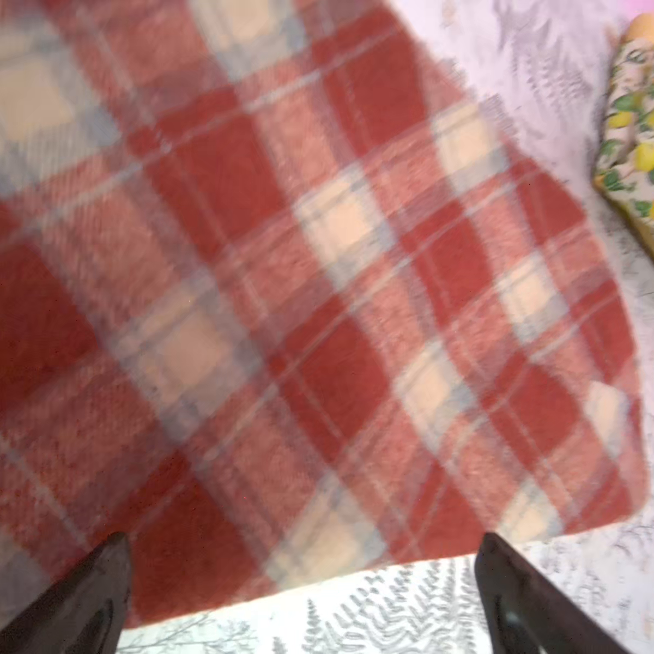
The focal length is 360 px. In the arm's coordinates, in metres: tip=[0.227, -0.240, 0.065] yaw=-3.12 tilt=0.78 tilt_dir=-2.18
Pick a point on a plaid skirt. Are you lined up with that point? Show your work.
Plaid skirt: at (194, 284)
Spot straight below the gripper: (240, 509)
Offset right in the picture ≈ -0.019 m
Offset up in the picture ≈ 0.075 m
Picture right, in the arm's axes = (cos(yaw), sin(yaw)) = (cos(-3.12), sin(-3.12)) = (-1.000, -0.022)
Picture up, in the arm's axes = (-sin(yaw), cos(yaw)) = (0.022, -1.000)
Move = offset right × picture right + offset up × picture up = -0.019 × (-1.000, -0.022) + 0.075 × (0.022, -1.000) = (0.021, -0.075) m
Goal = tip + move = (0.227, -0.240) + (0.021, -0.075) = (0.248, -0.315) m
Distance to move = √(0.021² + (-0.075)²) = 0.078 m
Lined up (within 0.02 m)? 0.078 ≥ 0.02, so no
